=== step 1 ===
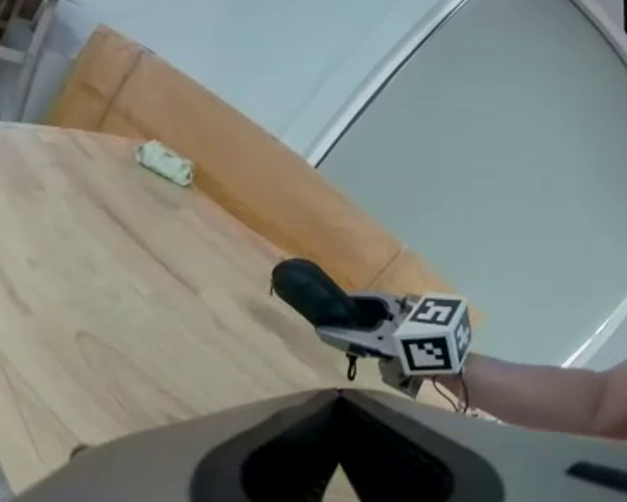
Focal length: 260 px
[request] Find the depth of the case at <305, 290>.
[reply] 339 millimetres.
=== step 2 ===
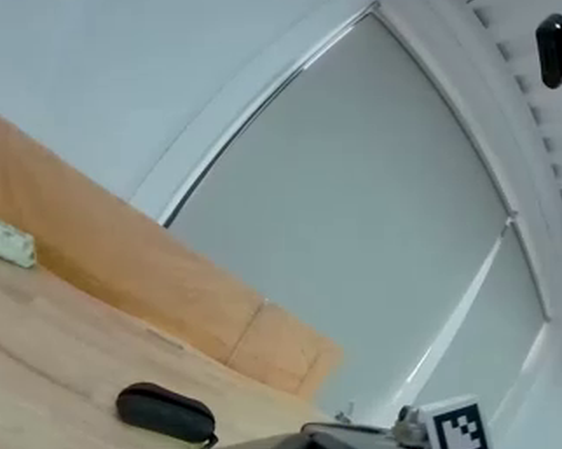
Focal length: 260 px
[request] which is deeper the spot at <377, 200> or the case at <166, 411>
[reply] The spot at <377, 200>.
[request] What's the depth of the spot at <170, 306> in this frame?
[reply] 729 millimetres.
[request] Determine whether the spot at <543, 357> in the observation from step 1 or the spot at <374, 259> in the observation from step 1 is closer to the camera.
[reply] The spot at <374, 259> in the observation from step 1.
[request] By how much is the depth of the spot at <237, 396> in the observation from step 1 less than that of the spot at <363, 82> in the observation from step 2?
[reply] 954 millimetres.
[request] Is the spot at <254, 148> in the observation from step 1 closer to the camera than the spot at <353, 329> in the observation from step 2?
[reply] Yes.
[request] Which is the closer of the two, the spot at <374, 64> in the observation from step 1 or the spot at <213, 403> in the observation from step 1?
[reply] The spot at <213, 403> in the observation from step 1.
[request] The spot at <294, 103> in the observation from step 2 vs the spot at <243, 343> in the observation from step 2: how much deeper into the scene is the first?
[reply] 325 millimetres.
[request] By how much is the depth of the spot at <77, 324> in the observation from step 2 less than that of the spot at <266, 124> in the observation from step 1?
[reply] 328 millimetres.
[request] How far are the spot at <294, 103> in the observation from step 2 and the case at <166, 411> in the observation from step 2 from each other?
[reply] 1144 millimetres.
